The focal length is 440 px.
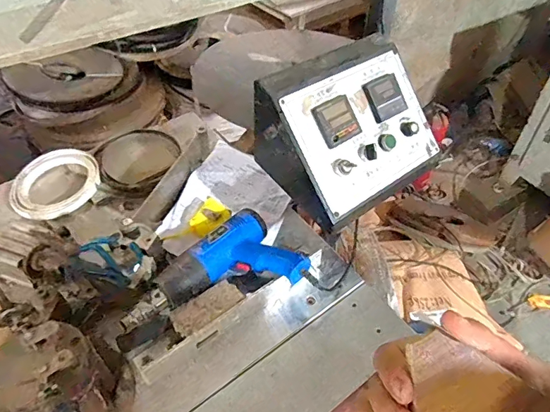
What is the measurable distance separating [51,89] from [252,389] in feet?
4.75

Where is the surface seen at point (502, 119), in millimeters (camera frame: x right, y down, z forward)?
(1288, -490, 2351)

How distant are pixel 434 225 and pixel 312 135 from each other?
110.0 cm

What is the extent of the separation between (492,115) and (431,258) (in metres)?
1.26

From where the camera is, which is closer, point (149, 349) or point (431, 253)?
point (149, 349)

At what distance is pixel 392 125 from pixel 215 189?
0.38 m

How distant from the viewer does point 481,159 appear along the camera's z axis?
2.21 m

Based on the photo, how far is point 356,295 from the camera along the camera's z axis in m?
0.77

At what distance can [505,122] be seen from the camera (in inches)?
92.84

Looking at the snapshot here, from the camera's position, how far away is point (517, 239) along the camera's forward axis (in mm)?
1859

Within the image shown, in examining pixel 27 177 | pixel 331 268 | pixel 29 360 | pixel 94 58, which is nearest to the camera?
pixel 29 360

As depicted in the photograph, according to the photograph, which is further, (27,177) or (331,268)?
(27,177)

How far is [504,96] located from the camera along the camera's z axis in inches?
92.70

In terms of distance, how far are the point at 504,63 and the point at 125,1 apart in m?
2.08

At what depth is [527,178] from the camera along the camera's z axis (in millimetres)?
1954

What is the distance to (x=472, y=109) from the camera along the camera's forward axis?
228.9 centimetres

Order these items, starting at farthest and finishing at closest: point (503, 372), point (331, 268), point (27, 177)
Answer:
point (27, 177) → point (331, 268) → point (503, 372)

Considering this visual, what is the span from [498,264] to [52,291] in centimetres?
161.8

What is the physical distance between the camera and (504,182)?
205.8cm

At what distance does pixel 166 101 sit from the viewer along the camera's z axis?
1.89m

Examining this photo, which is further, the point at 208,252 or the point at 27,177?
the point at 27,177

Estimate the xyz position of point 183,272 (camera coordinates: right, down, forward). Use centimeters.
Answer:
(-14.0, 10.4, 70.8)

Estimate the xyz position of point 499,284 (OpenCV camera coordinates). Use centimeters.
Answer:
(89.5, 31.3, 167.7)
